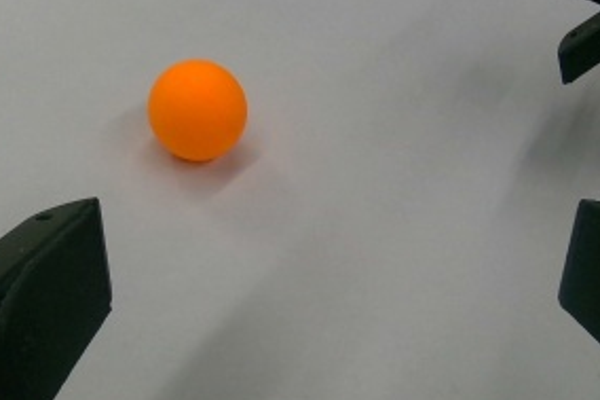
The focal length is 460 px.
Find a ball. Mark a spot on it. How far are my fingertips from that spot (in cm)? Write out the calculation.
Where the fingertips would meet: at (326, 215), depth ≈ 11.2 cm
Ball: at (199, 108), depth ≈ 17.4 cm
Forward = object depth - fingertip depth = 17.4 - 11.2 = 6.2 cm
Right of the fingertips ≈ -4.2 cm
Down from the fingertips ≈ -3.9 cm
Total distance = √(forward² + right² + down²) = √(6.2² + (-4.2)² + (-3.9)²) = 8.4 cm
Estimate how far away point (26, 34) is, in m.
0.229
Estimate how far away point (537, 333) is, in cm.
17.9
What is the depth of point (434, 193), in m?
0.215
